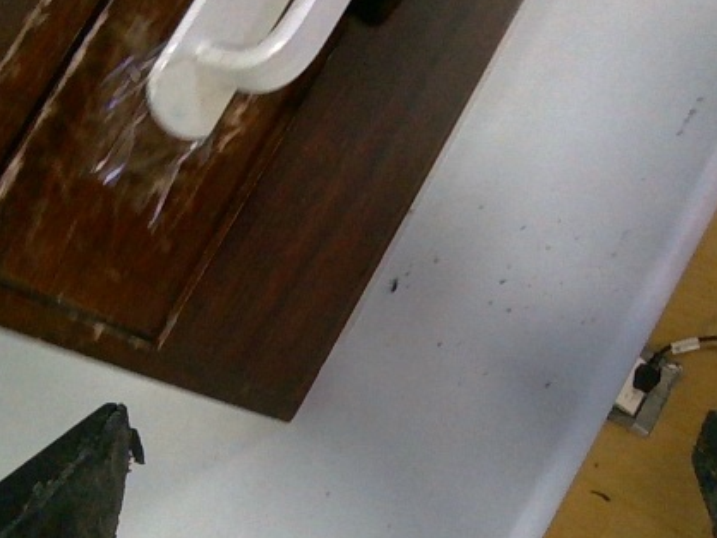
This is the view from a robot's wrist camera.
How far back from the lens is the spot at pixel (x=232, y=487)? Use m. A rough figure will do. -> 0.33 m
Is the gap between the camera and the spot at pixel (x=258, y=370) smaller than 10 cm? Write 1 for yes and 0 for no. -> 0
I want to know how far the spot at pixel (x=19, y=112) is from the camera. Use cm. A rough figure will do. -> 17 cm
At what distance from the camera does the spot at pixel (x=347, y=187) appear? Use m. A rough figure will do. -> 0.29 m
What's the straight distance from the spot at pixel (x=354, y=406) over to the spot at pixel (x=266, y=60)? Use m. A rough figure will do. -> 0.18 m
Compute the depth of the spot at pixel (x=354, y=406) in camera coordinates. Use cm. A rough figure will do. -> 32 cm
